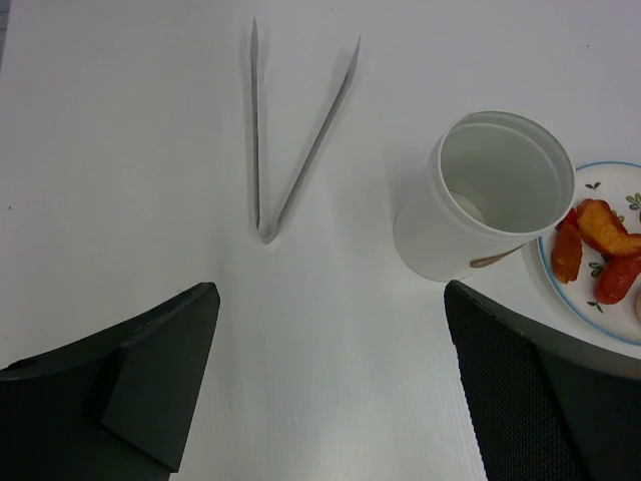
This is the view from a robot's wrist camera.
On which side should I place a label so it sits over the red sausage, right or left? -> Right
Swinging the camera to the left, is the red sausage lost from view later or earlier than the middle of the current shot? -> Earlier
